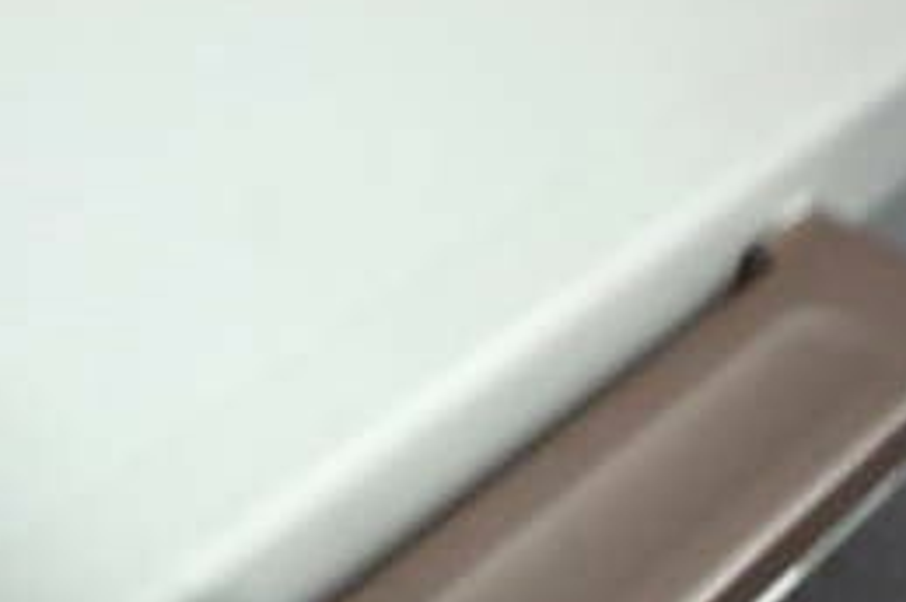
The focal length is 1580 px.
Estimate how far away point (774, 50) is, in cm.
18.9
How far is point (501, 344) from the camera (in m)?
0.156
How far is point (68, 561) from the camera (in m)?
0.135
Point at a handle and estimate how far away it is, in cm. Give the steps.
Position in the image: (708, 477)
Edge pixels: (609, 391), (778, 596)
Size in pixels = √((778 - 609)² + (596 - 391)²) = 266 px
True size ≈ 2.8 cm
Depth = focal length · true size / size in pixels = 1580 · 2.8 / 266 = 16.6 cm
